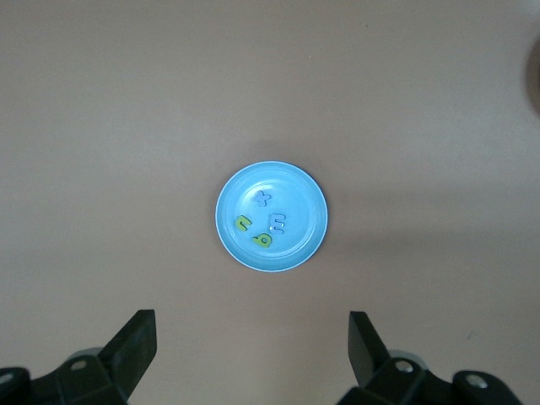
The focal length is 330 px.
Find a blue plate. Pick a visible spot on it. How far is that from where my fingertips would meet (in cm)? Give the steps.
Where the fingertips would meet: at (252, 329), depth ~ 16.4 cm
Blue plate: at (271, 210), depth ~ 60.1 cm
Ahead = object depth - fingertip depth = 60.1 - 16.4 = 43.7 cm
Right of the fingertips ~ 0.8 cm
Down from the fingertips ~ -5.4 cm
Straight-line distance = sqrt(ahead**2 + right**2 + down**2) = sqrt(43.7**2 + 0.8**2 + (-5.4)**2) = 44.0 cm
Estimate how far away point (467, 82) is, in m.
0.567
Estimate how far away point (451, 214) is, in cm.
59.7
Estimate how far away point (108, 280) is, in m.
0.635
